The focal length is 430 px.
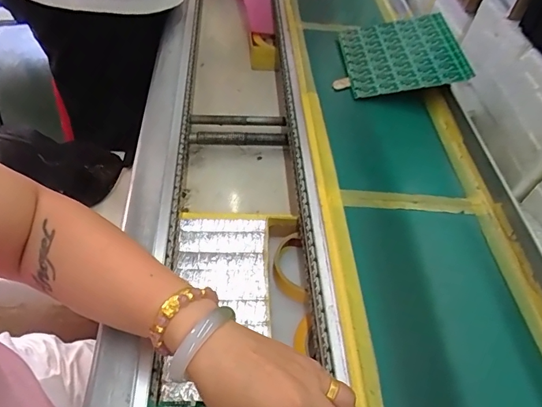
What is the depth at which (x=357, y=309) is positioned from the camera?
0.37 meters

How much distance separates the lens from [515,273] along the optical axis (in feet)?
1.38

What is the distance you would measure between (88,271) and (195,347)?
0.349ft

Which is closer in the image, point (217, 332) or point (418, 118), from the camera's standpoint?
point (217, 332)

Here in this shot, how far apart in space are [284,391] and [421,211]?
276mm

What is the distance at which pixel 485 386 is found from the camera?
1.183 ft

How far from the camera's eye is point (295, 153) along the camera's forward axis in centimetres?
55.5

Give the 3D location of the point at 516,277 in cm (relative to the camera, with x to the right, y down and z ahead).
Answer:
(23.7, 7.2, 42.0)

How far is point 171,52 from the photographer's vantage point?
0.65 metres

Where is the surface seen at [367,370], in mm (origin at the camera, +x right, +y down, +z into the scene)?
(78, 135, 342)

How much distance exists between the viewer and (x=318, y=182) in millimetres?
484

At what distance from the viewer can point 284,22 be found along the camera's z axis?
78.7 centimetres

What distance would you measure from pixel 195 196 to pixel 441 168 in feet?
1.07

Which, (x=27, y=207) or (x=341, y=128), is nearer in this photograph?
(x=27, y=207)

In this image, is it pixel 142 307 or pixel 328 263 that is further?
pixel 328 263

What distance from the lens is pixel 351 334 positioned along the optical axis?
36.3 cm

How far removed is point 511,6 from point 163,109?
491 millimetres

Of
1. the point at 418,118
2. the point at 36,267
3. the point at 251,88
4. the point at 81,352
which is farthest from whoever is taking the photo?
the point at 251,88

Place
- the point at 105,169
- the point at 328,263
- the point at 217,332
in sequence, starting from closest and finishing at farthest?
1. the point at 217,332
2. the point at 328,263
3. the point at 105,169

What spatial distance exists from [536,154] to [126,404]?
0.55m

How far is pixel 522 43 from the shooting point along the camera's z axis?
594 millimetres

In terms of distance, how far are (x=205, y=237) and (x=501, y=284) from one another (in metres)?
0.34

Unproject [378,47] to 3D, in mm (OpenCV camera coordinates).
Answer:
(159, -232, 658)
